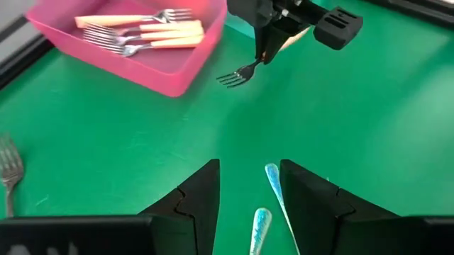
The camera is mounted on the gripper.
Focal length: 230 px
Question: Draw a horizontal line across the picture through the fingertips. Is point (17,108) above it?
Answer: yes

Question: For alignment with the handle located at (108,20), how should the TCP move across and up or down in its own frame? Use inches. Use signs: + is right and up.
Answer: (-9.1, +3.9)

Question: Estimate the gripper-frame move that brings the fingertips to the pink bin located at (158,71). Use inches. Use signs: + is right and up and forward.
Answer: (-4.2, +0.9, +8.8)

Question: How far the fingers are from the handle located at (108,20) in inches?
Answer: 17.1

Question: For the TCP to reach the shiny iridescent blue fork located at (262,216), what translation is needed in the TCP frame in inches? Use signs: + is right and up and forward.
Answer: (+1.3, -5.9, +5.6)

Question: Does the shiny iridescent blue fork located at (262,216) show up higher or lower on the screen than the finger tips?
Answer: lower

